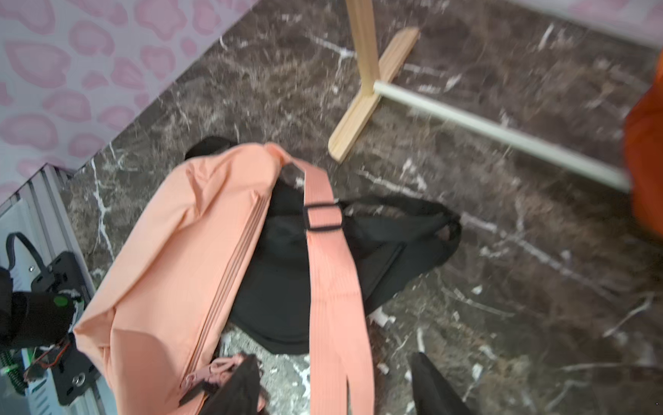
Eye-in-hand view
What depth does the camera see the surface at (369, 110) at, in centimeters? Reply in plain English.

The range from the camera to the surface at (369, 110) is 35.0 cm.

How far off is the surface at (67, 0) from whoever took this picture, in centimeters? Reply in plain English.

The distance between the lens and the surface at (67, 0) is 40.4 cm.

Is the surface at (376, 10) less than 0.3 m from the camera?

no

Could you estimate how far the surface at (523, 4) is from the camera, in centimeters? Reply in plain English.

The distance between the lens and the surface at (523, 4) is 36.1 cm.

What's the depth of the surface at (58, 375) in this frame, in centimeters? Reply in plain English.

Seen from the camera, the surface at (58, 375) lies at a depth of 33.0 cm.

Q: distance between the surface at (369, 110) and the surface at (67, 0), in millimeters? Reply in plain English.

The estimated distance from the surface at (67, 0) to the surface at (369, 110) is 511 mm.

